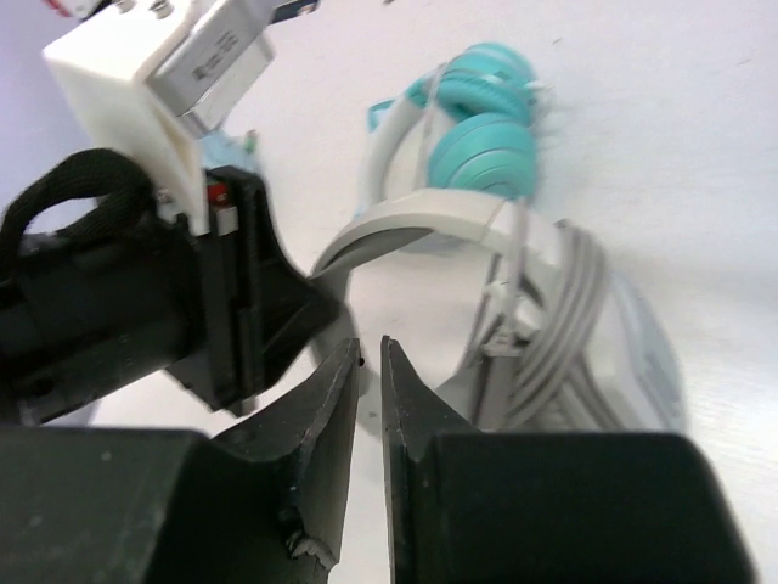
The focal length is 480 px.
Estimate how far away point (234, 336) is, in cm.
19.1
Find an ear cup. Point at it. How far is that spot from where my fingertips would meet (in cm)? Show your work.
Where the fingertips would meet: pixel (369, 352), depth ≈ 14.9 cm
Ear cup: pixel (488, 155), depth ≈ 33.9 cm
Forward = object depth - fingertip depth = 33.9 - 14.9 = 19.0 cm
Right of the fingertips ≈ 7.7 cm
Down from the fingertips ≈ -11.9 cm
Straight-line distance = √(forward² + right² + down²) = √(19.0² + 7.7² + (-11.9)²) = 23.7 cm
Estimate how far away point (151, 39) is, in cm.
13.0
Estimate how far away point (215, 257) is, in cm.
16.6
